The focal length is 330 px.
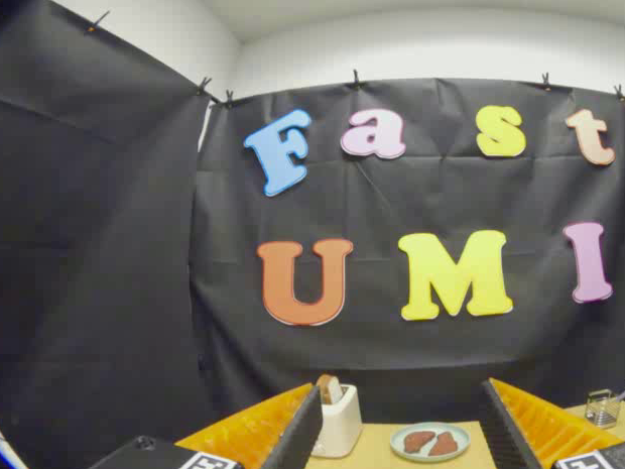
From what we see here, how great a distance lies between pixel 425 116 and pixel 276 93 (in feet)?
2.143

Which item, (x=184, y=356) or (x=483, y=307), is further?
(x=184, y=356)

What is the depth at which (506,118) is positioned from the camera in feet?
3.312

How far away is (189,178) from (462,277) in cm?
102.4

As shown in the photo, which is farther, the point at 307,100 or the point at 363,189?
the point at 307,100

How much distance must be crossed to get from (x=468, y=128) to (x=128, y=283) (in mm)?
1267

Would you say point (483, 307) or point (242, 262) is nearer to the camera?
point (483, 307)

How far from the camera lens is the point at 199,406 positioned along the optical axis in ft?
3.041

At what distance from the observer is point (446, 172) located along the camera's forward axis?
1.008 m

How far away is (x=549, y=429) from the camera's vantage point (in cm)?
7.4

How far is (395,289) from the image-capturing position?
3.027 feet

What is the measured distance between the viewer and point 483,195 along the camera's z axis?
952mm

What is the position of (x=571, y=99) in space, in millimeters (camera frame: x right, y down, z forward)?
(1006, -700, 952)

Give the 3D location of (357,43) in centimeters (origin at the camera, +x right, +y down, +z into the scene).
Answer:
(19.2, -145.7, 184.3)

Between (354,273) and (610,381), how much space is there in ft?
3.166

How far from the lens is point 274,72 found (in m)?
2.015

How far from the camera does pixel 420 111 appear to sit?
1.109 metres
